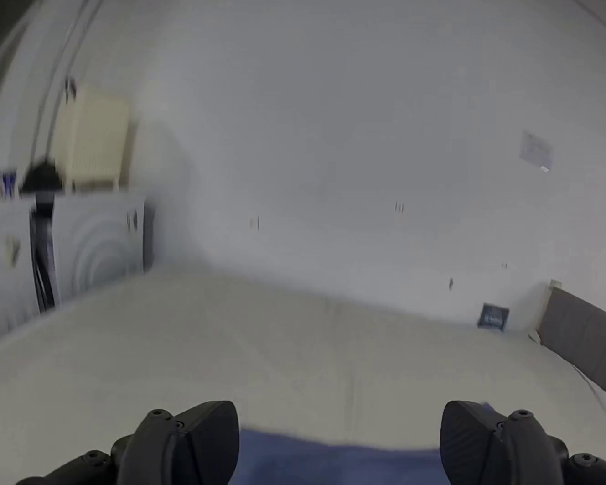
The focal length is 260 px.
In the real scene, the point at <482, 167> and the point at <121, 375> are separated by 152.1 centimeters, point to point.
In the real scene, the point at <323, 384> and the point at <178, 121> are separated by 145.1 centimeters, point to point.
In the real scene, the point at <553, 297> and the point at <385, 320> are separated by 93.4 centimeters, point to point.
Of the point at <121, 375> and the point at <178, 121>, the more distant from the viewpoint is the point at <178, 121>.
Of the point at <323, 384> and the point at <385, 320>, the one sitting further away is the point at <385, 320>.
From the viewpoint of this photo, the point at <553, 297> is 87.2 centimeters away.
